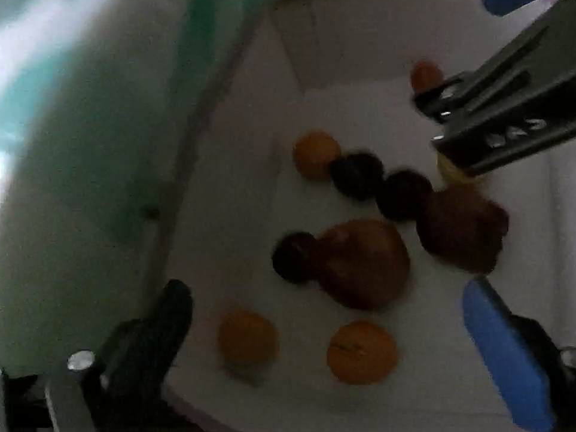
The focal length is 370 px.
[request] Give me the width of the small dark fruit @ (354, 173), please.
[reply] 4.2 centimeters
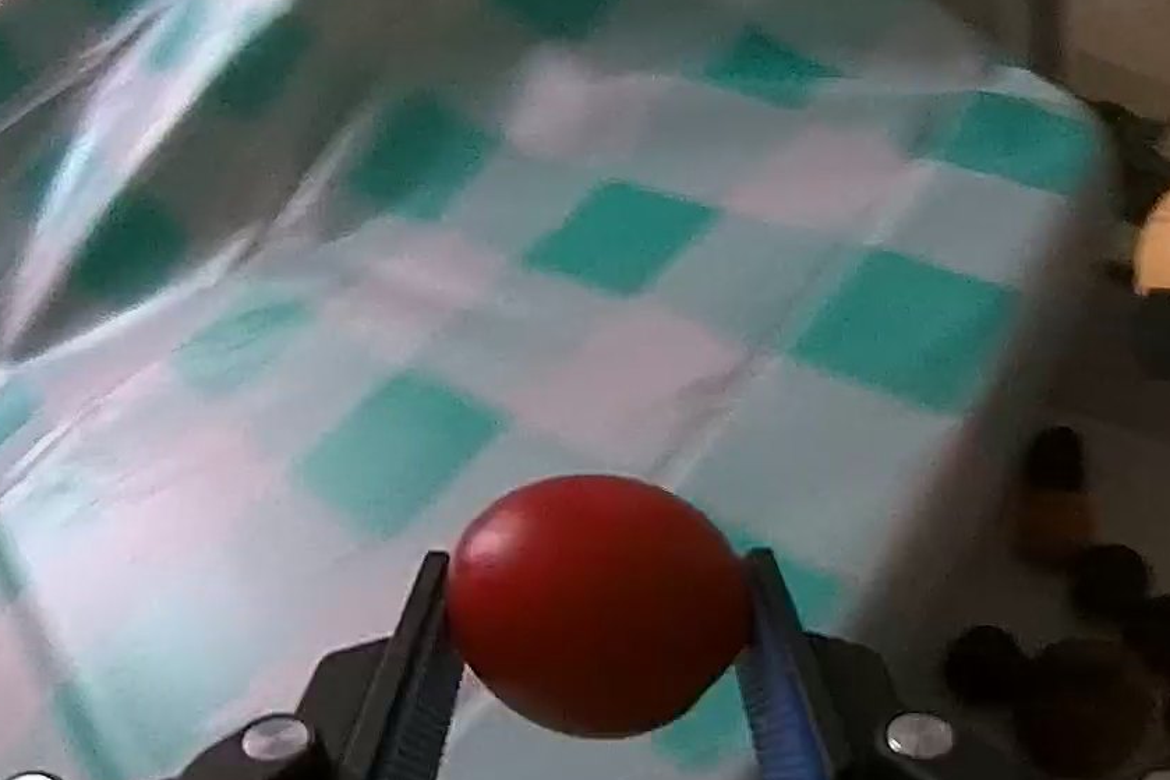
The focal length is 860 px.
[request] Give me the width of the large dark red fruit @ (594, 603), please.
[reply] 3.6 centimeters
